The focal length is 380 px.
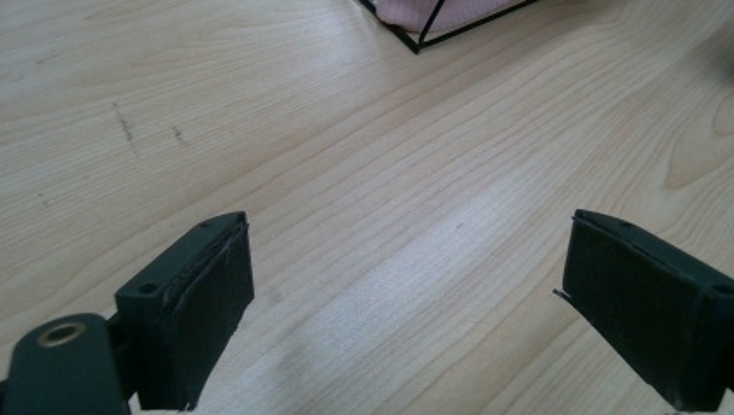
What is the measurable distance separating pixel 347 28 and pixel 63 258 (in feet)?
0.640

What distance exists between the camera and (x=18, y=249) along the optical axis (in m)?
0.157

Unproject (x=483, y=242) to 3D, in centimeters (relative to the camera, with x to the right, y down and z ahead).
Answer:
(5.2, 1.6, 16.9)

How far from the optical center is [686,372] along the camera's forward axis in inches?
2.50

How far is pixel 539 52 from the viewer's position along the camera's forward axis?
23.6cm

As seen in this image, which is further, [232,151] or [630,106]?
[630,106]

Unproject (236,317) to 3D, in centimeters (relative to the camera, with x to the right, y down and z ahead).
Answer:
(-3.1, 2.6, 8.8)

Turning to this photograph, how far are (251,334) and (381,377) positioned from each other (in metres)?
0.052

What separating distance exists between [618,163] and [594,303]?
141 millimetres

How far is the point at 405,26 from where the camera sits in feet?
0.763

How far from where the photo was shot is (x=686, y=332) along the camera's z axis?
0.063 meters

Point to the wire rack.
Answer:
[433, 28]

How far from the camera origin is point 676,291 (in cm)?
6.4

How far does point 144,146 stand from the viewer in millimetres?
186

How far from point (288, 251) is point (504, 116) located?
0.138 meters

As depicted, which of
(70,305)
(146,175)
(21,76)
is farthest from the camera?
(21,76)

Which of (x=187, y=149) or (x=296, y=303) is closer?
(x=296, y=303)

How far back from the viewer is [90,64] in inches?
8.30
